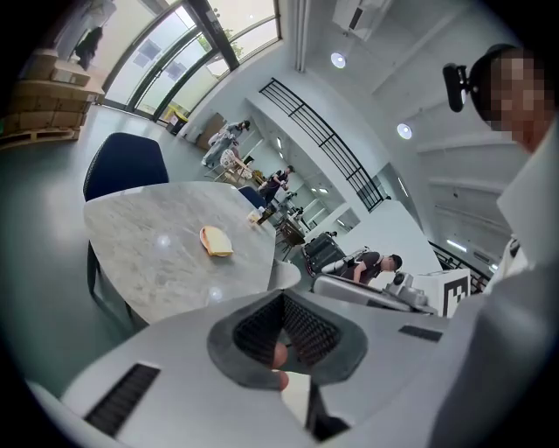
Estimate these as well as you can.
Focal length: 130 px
Query: Depth estimate for the surface at (212, 166), please. A rough figure will do.
Result: 3.1 m
Query: Depth estimate for the surface at (227, 119), please. A rough figure will do.
Result: 3.6 m
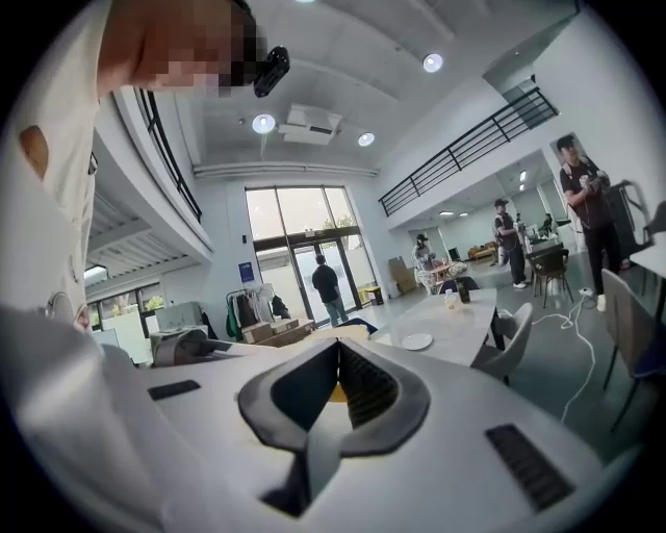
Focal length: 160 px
Query: Depth estimate for the surface at (352, 216), please. A rough figure will do.
Result: 5.5 m
Query: Depth estimate for the surface at (195, 281), please. A rough figure will do.
Result: 2.8 m
